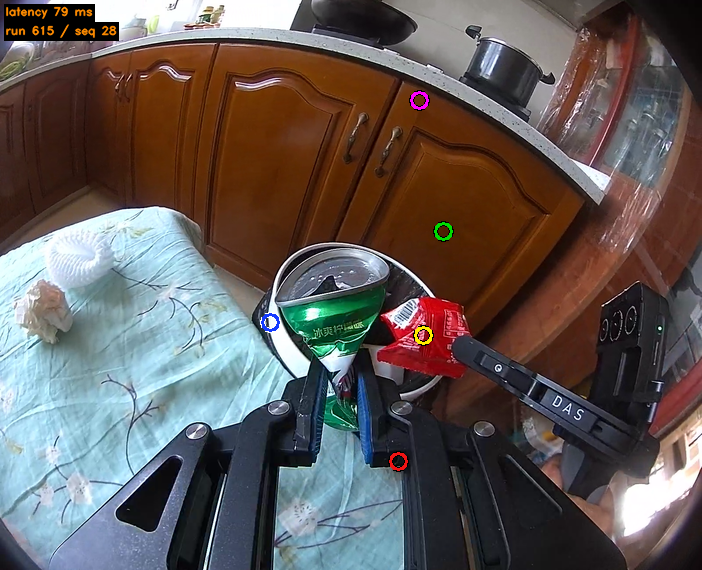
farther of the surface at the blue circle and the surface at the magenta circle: the surface at the magenta circle
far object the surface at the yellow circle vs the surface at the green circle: the surface at the green circle
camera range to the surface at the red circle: 2.6in
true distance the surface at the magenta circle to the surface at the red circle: 21.0in
